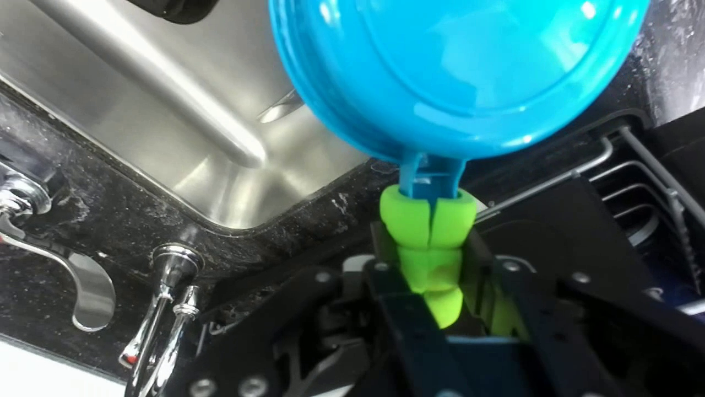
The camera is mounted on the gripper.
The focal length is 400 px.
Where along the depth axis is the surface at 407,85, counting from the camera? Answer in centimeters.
It's roughly 10.6 centimeters from the lens.
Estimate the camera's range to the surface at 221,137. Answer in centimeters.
46.6 centimeters, roughly.
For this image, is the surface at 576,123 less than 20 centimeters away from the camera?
No
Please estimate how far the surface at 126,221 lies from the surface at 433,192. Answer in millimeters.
Around 346 millimeters.
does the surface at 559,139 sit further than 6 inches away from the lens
Yes
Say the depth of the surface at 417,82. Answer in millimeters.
It's roughly 106 millimeters from the lens.
